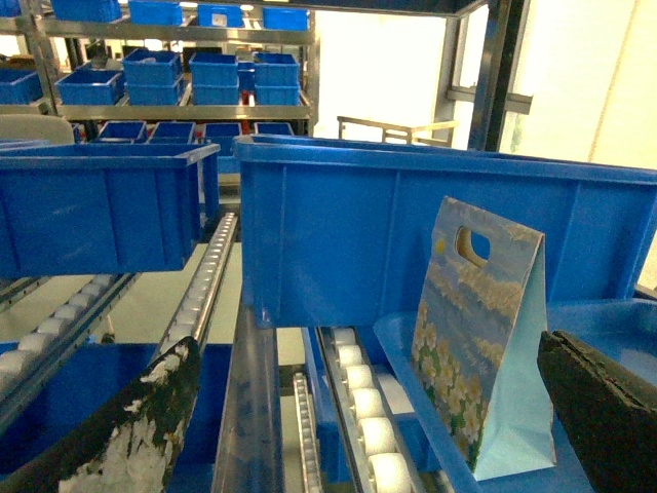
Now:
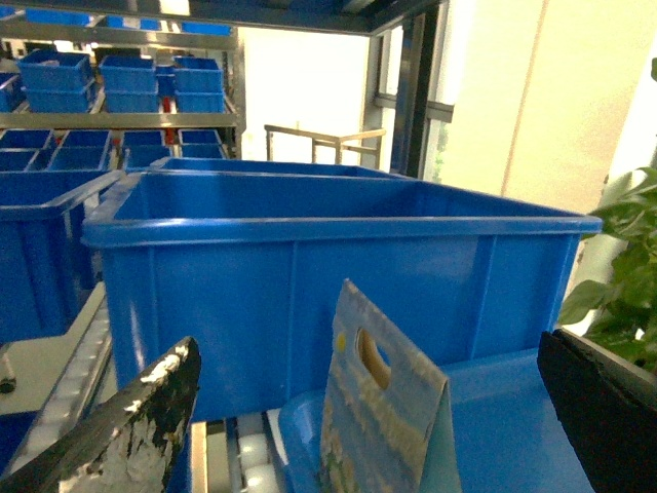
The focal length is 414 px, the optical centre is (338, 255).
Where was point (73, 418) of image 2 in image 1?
[197, 328]
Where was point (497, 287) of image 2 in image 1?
[577, 234]
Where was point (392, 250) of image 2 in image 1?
[481, 188]
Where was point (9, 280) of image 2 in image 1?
[143, 221]
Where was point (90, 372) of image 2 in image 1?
[205, 299]
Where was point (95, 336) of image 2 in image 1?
[205, 275]
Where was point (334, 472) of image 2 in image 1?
[426, 362]
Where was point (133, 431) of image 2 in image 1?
on the gripper
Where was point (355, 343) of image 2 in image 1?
[454, 242]
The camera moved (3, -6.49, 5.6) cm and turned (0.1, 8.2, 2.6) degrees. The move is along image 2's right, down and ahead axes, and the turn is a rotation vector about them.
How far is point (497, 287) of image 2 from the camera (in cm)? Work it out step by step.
Same point in image 1: (577, 234)
Lens distortion: small
With the camera's turn undone = (577, 234) rotated by (-0.1, -8.2, -2.6) degrees = (502, 227)
Parallax in y = 227 - 287 = -60 px
Pixels from centre = 227 - 255 = -28 px
Depth = (focal length * move down - pixels from centre * move ahead) / parallax = (414 * (-6.49) - (-28) * 5.6) / (-60) = (-2686.86 - (-156.8)) / (-60) = -2530.06 / (-60) = 42.2 cm
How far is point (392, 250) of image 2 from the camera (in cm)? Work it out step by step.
Same point in image 1: (481, 188)
Lens distortion: small
With the camera's turn undone = (481, 188) rotated by (-0.1, -8.2, -2.6) degrees = (414, 186)
Parallax in y = 186 - 250 = -64 px
Pixels from centre = 186 - 255 = -69 px
Depth = (focal length * move down - pixels from centre * move ahead) / parallax = (414 * (-6.49) - (-69) * 5.6) / (-64) = (-2686.86 - (-386.4)) / (-64) = -2300.46 / (-64) = 35.9 cm
